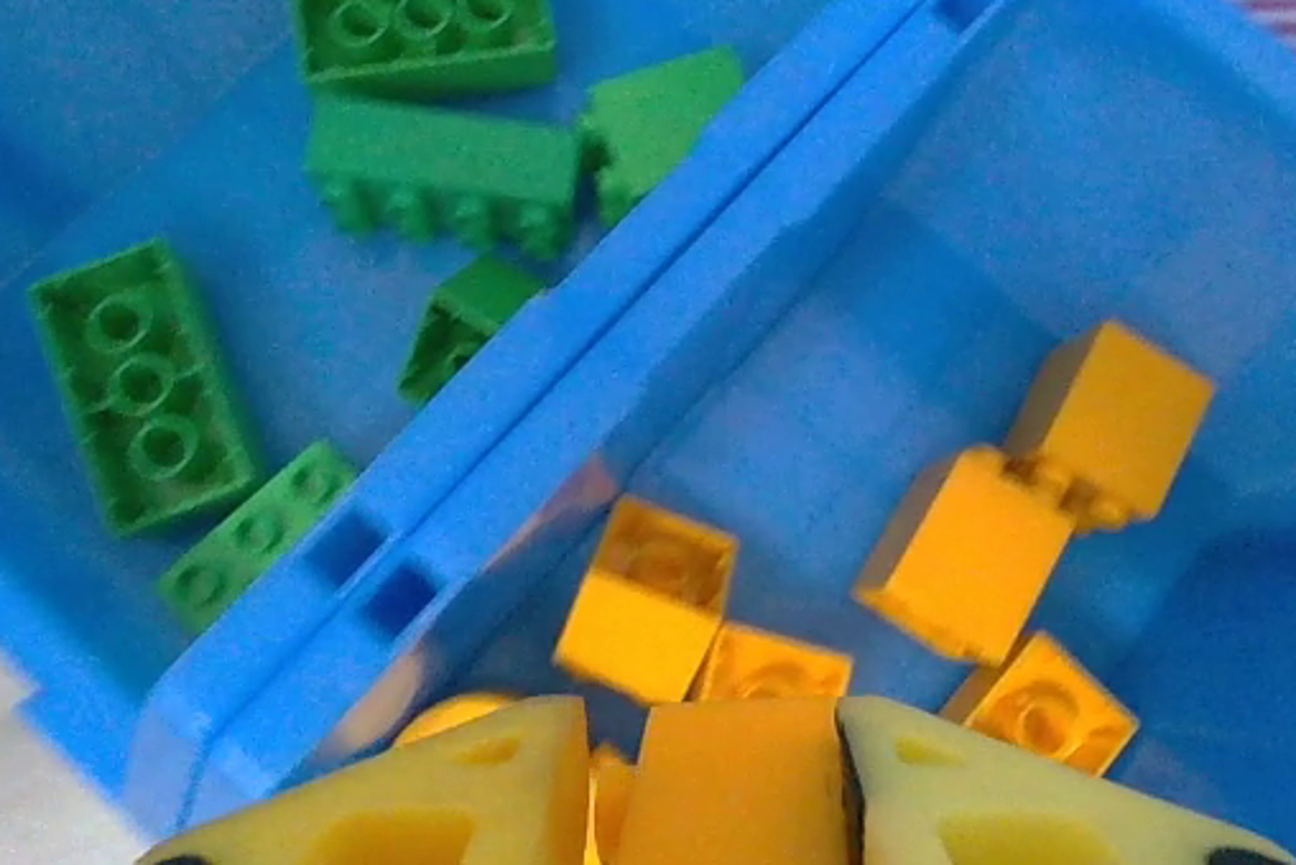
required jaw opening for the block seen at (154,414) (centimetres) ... 3.5
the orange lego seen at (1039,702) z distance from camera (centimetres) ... 23.1
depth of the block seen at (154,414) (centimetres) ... 22.8
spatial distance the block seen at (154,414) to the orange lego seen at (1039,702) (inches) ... 8.4
